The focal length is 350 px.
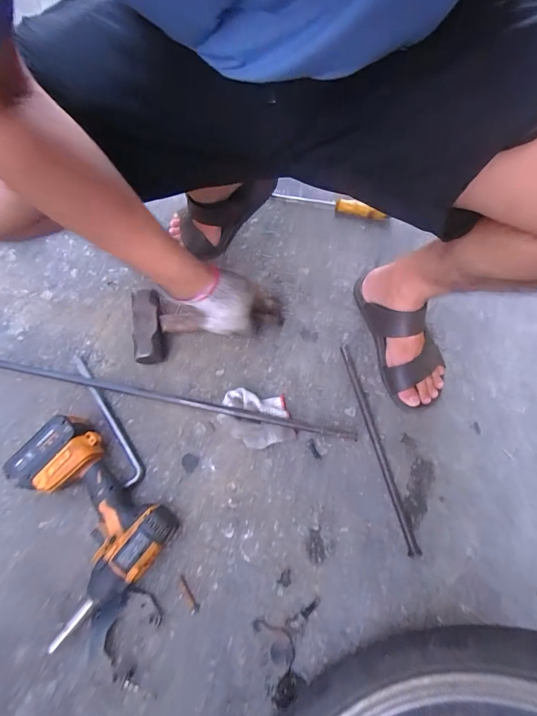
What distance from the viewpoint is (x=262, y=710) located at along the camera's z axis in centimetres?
46.5

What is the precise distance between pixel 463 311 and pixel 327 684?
612 millimetres

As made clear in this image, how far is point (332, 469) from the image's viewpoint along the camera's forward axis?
0.561m

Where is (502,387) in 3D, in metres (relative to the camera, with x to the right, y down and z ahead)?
(0.410, 0.052, 0.616)

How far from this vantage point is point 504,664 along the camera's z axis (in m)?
0.379

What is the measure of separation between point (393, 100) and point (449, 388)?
0.456 metres

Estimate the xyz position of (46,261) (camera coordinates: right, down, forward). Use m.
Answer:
(-0.420, -0.182, 0.663)

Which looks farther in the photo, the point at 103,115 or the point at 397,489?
the point at 397,489

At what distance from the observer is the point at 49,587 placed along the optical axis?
1.651 feet

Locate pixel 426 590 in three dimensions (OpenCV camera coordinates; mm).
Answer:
(232, 340, 514)

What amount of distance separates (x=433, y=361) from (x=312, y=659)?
0.471m

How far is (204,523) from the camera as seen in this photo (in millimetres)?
532

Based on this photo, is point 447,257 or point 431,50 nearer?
point 431,50

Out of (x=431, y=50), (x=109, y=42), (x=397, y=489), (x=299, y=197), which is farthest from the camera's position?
(x=299, y=197)

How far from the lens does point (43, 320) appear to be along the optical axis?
2.055ft

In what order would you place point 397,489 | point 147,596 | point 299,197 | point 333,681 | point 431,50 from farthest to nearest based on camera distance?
point 299,197 → point 397,489 → point 147,596 → point 333,681 → point 431,50

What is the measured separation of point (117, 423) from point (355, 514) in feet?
1.322

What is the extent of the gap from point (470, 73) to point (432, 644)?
59.6 cm

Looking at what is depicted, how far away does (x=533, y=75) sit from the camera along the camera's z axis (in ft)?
0.793

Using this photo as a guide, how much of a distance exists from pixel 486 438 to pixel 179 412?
0.515 m

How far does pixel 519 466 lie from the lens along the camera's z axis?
0.575m

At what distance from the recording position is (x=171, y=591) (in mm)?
502

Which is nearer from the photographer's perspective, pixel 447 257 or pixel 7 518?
pixel 447 257
